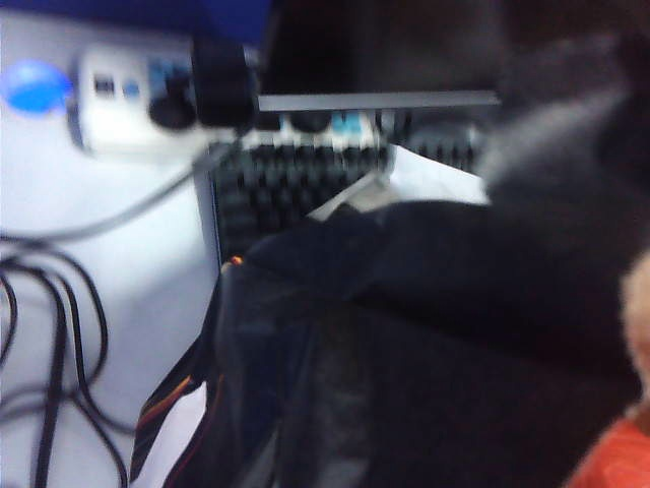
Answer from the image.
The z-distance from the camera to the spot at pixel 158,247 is 38.8 cm.
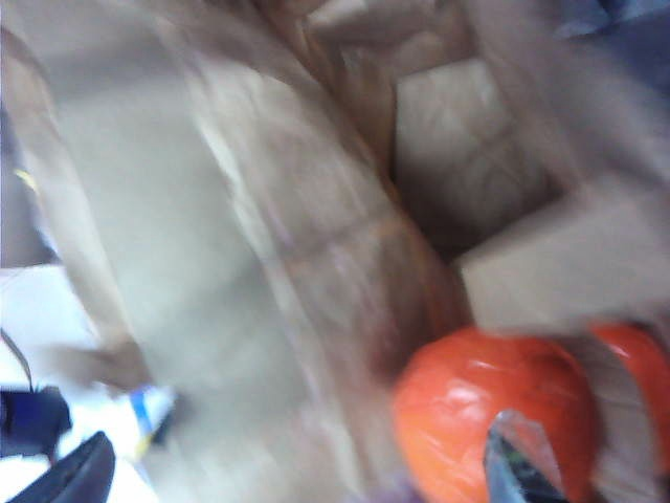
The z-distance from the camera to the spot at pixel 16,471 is 45.8 cm.
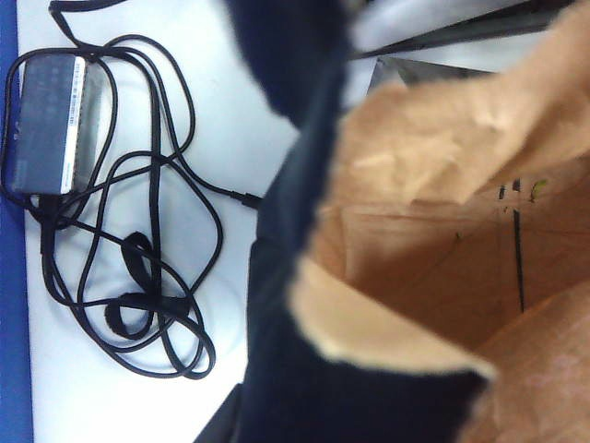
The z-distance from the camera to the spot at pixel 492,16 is 33.3 cm.
